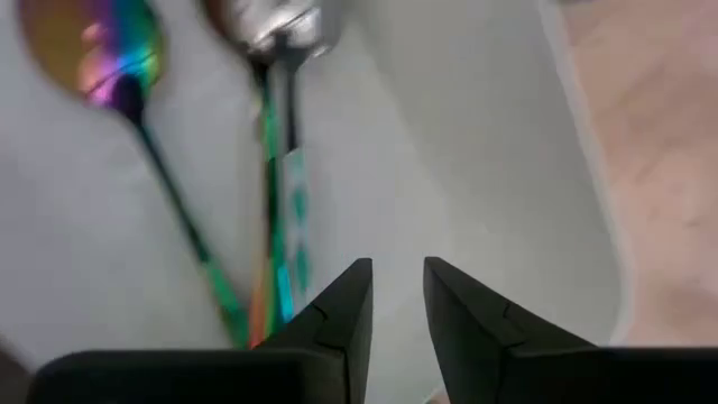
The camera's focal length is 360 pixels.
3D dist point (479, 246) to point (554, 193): 5.8 cm
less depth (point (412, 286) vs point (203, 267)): point (203, 267)
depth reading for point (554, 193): 20.5 cm
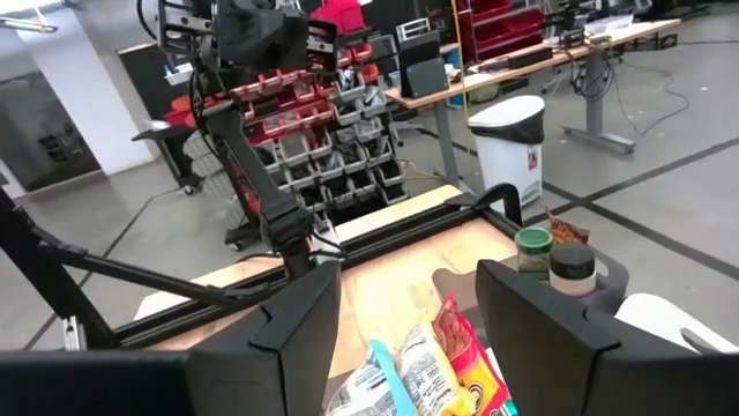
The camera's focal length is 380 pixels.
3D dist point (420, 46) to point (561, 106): 226.3 cm
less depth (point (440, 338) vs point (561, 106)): point (440, 338)
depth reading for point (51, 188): 494.6 cm
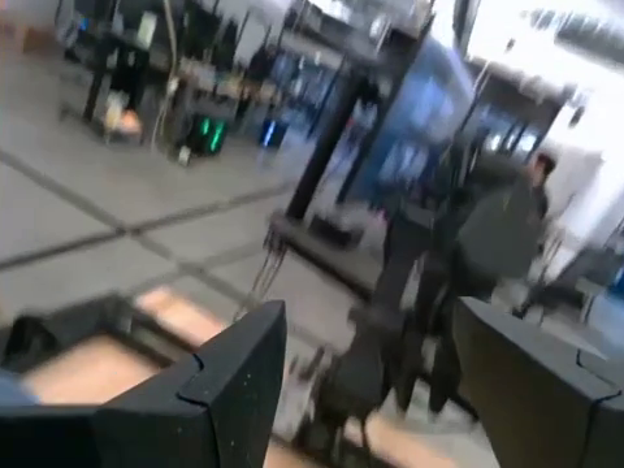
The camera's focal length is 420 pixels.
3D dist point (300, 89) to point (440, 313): 496.6 cm
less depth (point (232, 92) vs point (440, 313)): point (440, 313)
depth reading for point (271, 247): 111.4 cm
